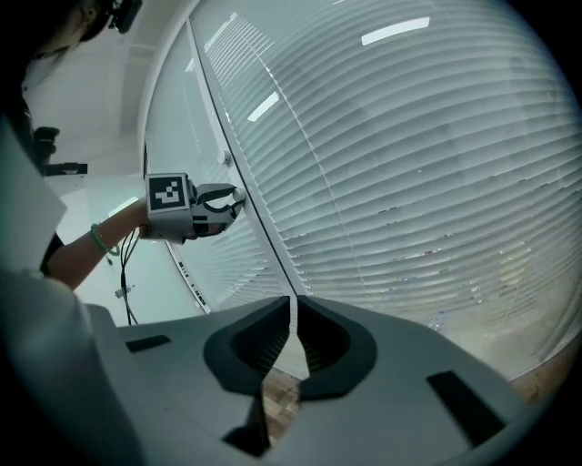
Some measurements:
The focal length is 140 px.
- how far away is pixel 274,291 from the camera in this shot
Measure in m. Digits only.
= 0.40
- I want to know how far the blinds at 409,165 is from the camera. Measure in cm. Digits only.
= 14
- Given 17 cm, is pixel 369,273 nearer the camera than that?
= No
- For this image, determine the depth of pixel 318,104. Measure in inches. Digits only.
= 7
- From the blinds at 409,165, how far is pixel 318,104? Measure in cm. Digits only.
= 17
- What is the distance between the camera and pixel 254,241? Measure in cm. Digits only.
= 37
